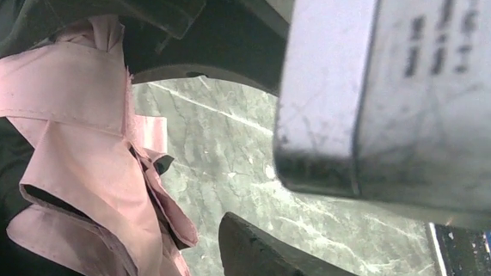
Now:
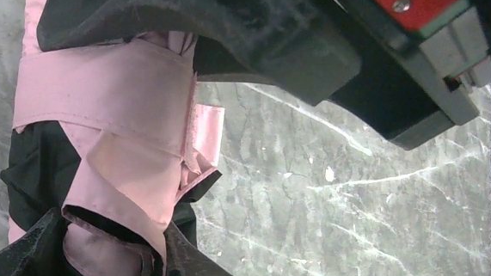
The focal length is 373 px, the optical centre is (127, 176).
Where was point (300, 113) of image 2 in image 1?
[234, 120]
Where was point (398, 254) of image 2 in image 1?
[346, 242]
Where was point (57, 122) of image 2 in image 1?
[5, 118]
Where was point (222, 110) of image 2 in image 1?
[164, 119]
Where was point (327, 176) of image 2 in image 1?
[267, 174]
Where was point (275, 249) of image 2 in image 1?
hidden
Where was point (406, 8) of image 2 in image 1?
out of view
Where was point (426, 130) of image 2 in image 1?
moved
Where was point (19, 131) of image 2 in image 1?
out of view
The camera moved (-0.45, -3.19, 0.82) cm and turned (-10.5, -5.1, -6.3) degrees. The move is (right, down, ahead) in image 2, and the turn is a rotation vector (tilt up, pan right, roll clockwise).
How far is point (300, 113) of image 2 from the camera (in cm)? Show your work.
Same point in image 1: (234, 120)
Lens distortion: small
Without the rotation = (234, 120) rotated by (10.5, 5.1, 6.3) degrees = (287, 60)
Parallax in y = 60 - 113 = -53 px
Pixels from centre = 60 - 176 = -116 px
Depth = (focal length * move down - pixels from centre * move ahead) / parallax = (373 * (-3.19) - (-116) * 0.82) / (-53) = (-1189.87 - (-95.12)) / (-53) = -1094.75 / (-53) = 20.7 cm
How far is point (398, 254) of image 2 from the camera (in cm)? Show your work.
Same point in image 1: (346, 242)
Lens distortion: small
Without the rotation = (346, 242) rotated by (10.5, 5.1, 6.3) degrees = (382, 201)
Parallax in y = 201 - 254 = -53 px
Pixels from centre = 201 - 176 = 25 px
Depth = (focal length * move down - pixels from centre * move ahead) / parallax = (373 * (-3.19) - 25 * 0.82) / (-53) = (-1189.87 - 20.5) / (-53) = -1210.37 / (-53) = 22.8 cm
